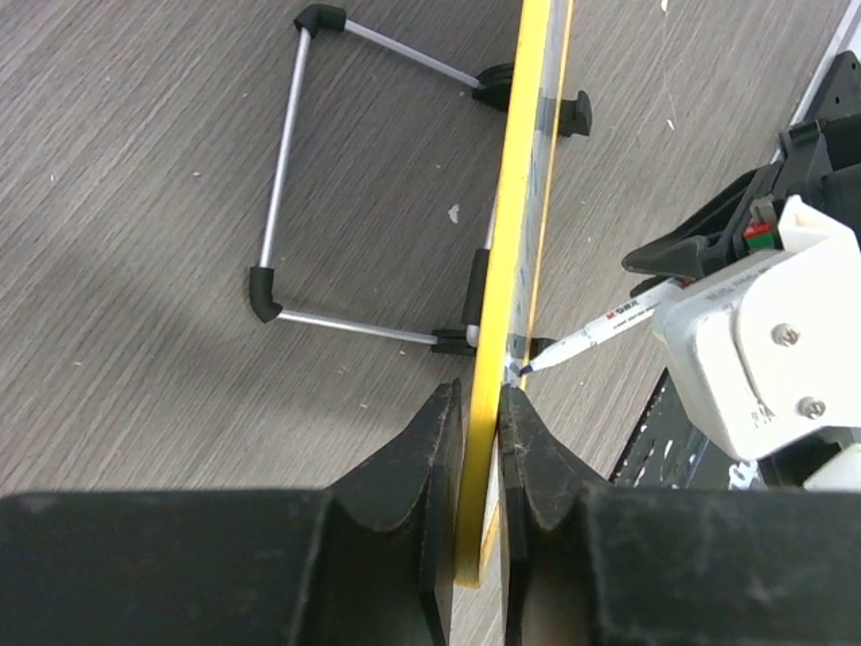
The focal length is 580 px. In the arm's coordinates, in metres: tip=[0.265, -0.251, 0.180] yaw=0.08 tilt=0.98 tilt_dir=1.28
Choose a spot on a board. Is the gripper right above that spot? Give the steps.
Board: at (474, 539)
Spot straight below the gripper: (324, 364)
Error right in the image ≈ -0.017 m (as if seen from straight overhead; perspective puts the point's pixel right of the landing spot)
Error up in the image ≈ -0.024 m
Image right, in the arm's axes = (cos(yaw), sin(yaw)) = (cos(0.08), sin(0.08)) = (0.997, 0.080)
Image up, in the arm's axes = (-sin(yaw), cos(yaw)) = (-0.080, 0.997)
Move = error right × image right + error up × image up = -0.017 × (0.997, 0.080) + (-0.024) × (-0.080, 0.997) = (-0.015, -0.025) m
Target = tip + move = (0.265, -0.251) + (-0.015, -0.025) = (0.250, -0.276) m
Length of the move = √((-0.015)² + (-0.025)²) = 0.029 m
Lined up (within 0.02 m)? 0.029 ≥ 0.02, so no
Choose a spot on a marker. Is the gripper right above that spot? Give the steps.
Marker: at (632, 312)
Spot straight below the gripper: (324, 364)
Error right in the image ≈ 0.106 m
Error up in the image ≈ 0.025 m
Image right, in the arm's axes = (cos(yaw), sin(yaw)) = (cos(0.08), sin(0.08)) = (0.997, 0.080)
Image up, in the arm's axes = (-sin(yaw), cos(yaw)) = (-0.080, 0.997)
Move = error right × image right + error up × image up = 0.106 × (0.997, 0.080) + 0.025 × (-0.080, 0.997) = (0.104, 0.033) m
Target = tip + move = (0.265, -0.251) + (0.104, 0.033) = (0.369, -0.218) m
Length of the move = √(0.104² + 0.033²) = 0.109 m
Lined up (within 0.02 m)? 0.109 ≥ 0.02, so no
